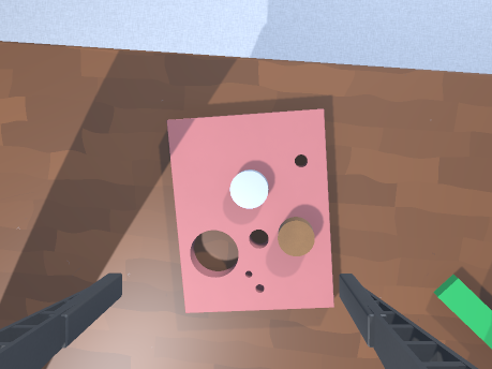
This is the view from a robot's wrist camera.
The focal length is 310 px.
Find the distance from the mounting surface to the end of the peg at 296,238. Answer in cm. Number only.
1.4
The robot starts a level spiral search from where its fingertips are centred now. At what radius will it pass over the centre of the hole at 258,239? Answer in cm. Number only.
4.5
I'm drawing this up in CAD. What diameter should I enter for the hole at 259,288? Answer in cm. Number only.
1.0
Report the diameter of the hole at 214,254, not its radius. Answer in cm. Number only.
5.2
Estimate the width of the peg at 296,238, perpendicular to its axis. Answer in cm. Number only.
3.7
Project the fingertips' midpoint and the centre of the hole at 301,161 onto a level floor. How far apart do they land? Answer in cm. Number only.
5.6
